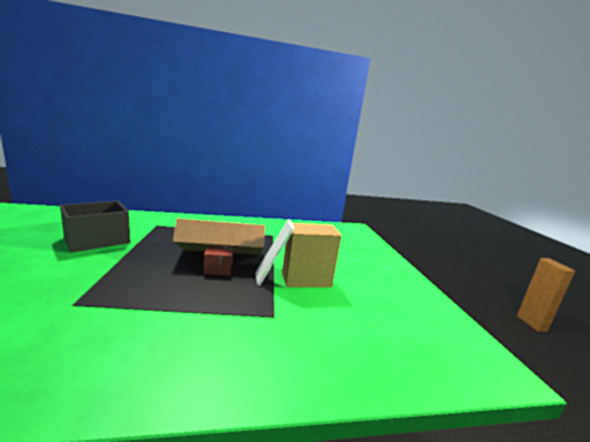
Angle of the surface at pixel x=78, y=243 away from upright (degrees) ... 0°
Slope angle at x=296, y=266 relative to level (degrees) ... 90°
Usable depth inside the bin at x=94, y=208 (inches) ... 2.6 inches
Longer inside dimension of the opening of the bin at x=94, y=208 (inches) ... 3.7 inches
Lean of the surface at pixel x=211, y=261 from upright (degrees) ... 0°
